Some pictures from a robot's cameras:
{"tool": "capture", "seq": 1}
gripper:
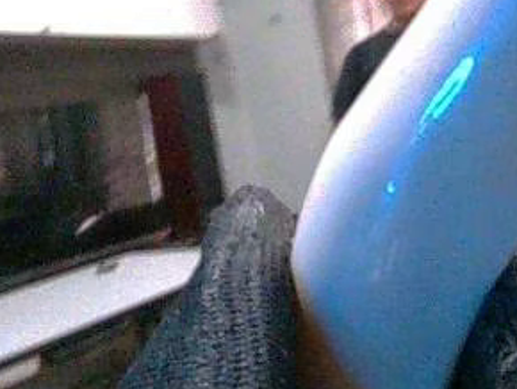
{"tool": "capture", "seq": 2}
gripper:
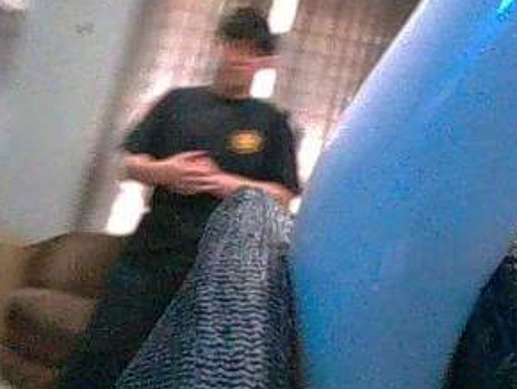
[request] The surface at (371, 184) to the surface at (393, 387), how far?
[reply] 2.0 cm
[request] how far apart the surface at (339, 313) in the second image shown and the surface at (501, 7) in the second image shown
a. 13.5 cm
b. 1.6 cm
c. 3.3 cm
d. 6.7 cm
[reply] c. 3.3 cm
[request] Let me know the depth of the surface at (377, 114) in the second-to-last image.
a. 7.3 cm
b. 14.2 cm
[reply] a. 7.3 cm
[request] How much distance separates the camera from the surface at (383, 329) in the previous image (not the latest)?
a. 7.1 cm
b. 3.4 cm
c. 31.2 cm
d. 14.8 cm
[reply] a. 7.1 cm
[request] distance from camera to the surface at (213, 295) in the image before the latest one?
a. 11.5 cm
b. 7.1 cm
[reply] b. 7.1 cm
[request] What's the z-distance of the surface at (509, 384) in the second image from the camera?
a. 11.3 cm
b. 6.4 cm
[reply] b. 6.4 cm
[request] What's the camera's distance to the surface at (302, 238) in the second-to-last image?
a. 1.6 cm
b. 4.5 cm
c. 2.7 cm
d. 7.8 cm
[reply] d. 7.8 cm
